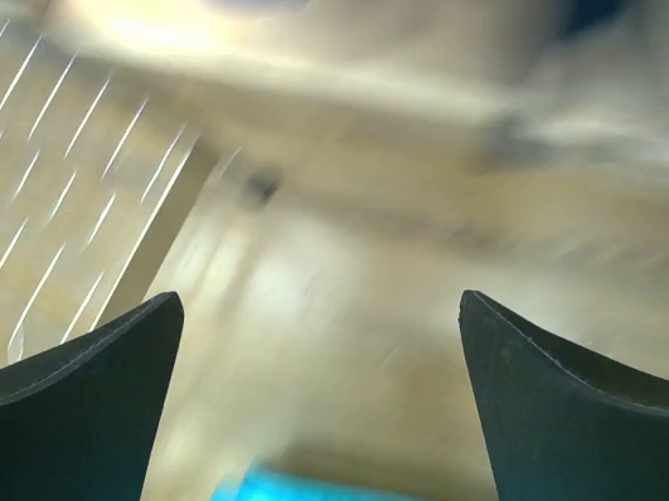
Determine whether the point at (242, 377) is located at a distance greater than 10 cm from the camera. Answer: Yes.
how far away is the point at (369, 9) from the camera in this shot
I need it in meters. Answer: 0.350 m.
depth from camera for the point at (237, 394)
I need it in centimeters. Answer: 32.5 cm.
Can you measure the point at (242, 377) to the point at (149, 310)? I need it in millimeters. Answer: 211 mm.
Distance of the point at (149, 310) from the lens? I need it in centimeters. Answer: 12.7 cm.
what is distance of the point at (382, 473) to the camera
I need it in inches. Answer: 11.6 in.
